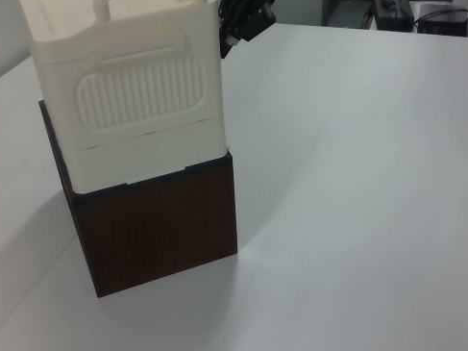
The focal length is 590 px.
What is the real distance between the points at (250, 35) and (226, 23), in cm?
5.2
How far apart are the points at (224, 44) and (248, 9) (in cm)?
6.1
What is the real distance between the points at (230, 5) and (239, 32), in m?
0.06
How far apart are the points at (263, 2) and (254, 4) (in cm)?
1.5
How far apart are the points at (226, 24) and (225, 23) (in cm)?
0.2
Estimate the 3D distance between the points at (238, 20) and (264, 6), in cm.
4.6
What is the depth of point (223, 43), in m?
0.86
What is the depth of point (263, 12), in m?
0.79
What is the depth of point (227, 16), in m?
0.86
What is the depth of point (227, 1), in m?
0.88
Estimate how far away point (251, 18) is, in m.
0.81
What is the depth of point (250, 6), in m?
0.82
